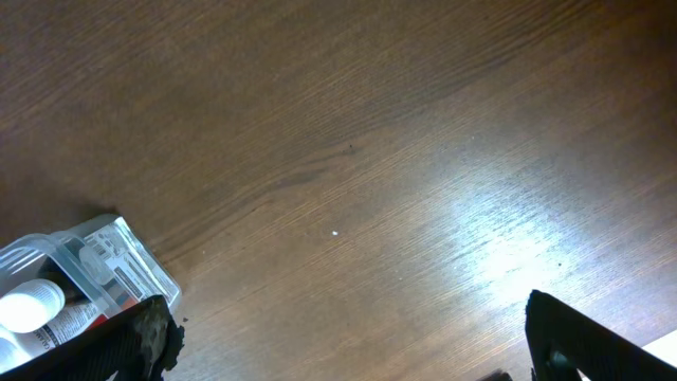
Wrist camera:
Where's the white cap at (x=32, y=303) relative to the claw, left or right? Answer: Left.
Teleop check — nudging the hand 2 inches forward, would it still be short of the white cap at (x=32, y=303)? Reply YES or NO. Answer: YES.
